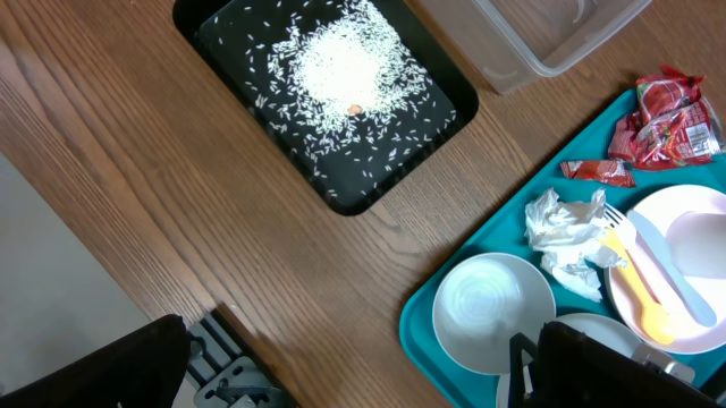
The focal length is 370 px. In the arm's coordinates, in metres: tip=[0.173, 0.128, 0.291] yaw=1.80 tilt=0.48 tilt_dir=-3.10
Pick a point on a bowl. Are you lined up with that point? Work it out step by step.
Bowl: at (495, 299)
Spot straight below the gripper: (335, 240)
Gap right in the picture ≈ 0.172 m
Gap up in the picture ≈ -0.062 m
Picture right, in the arm's axes = (cos(yaw), sin(yaw)) = (cos(1.80), sin(1.80)) = (-0.227, 0.974)
Picture up, in the arm's axes = (-sin(yaw), cos(yaw)) = (-0.974, -0.227)
Move = gap right × picture right + gap up × picture up = 0.172 × (-0.227, 0.974) + (-0.062) × (-0.974, -0.227) = (0.021, 0.182) m
Goal = tip + move = (0.173, 0.128) + (0.021, 0.182) = (0.194, 0.310) m
Length of the move = √(0.021² + 0.182²) = 0.183 m
Lined up (within 0.02 m)? 0.183 ≥ 0.02, so no
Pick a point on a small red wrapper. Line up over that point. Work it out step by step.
Small red wrapper: at (606, 171)
Spot straight below the gripper: (335, 240)
Gap right in the picture ≈ 0.287 m
Gap up in the picture ≈ 0.078 m
Picture right, in the arm's axes = (cos(yaw), sin(yaw)) = (cos(1.80), sin(1.80)) = (-0.227, 0.974)
Picture up, in the arm's axes = (-sin(yaw), cos(yaw)) = (-0.974, -0.227)
Move = gap right × picture right + gap up × picture up = 0.287 × (-0.227, 0.974) + 0.078 × (-0.974, -0.227) = (-0.141, 0.262) m
Goal = tip + move = (0.173, 0.128) + (-0.141, 0.262) = (0.032, 0.390) m
Length of the move = √((-0.141)² + 0.262²) = 0.298 m
Lined up to begin with (within 0.02 m)? 0.298 ≥ 0.02, so no
